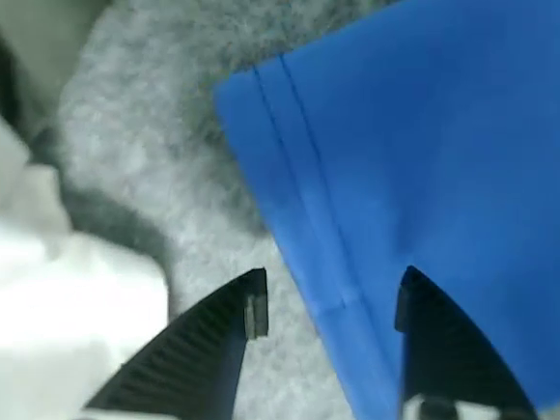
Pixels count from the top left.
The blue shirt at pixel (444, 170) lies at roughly 125 millimetres from the camera.
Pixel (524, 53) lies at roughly 112 millimetres from the camera.
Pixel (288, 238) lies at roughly 132 millimetres from the camera.
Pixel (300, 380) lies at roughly 166 millimetres from the camera.
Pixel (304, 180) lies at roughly 124 millimetres from the camera.
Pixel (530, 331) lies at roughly 150 millimetres from the camera.
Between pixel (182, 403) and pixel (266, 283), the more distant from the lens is pixel (266, 283).
